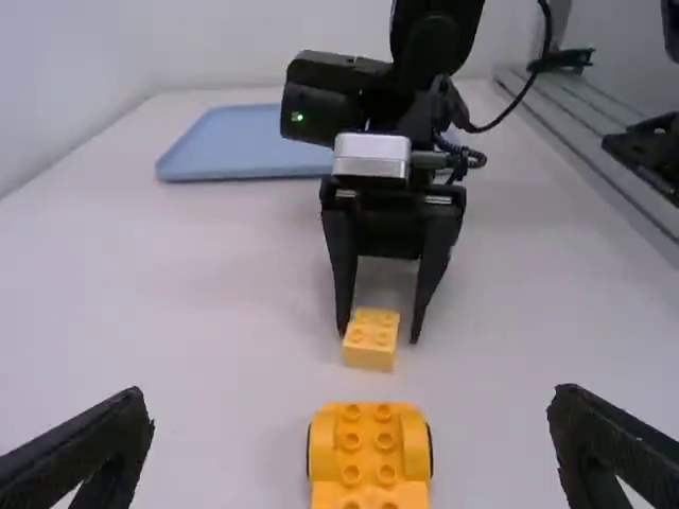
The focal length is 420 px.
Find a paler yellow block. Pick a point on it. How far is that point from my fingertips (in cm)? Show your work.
Where the fingertips would meet: at (350, 408), depth ≈ 9.5 cm
Paler yellow block: at (371, 338), depth ≈ 25.5 cm
Ahead = object depth − fingertip depth = 25.5 − 9.5 = 16.0 cm
Right of the fingertips ≈ 1.4 cm
Down from the fingertips ≈ 1.5 cm
Total distance = √(ahead² + right² + down²) = √(16.0² + 1.4² + 1.5²) = 16.1 cm
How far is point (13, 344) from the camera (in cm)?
28.8
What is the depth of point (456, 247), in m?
0.365
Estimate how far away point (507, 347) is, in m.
0.272
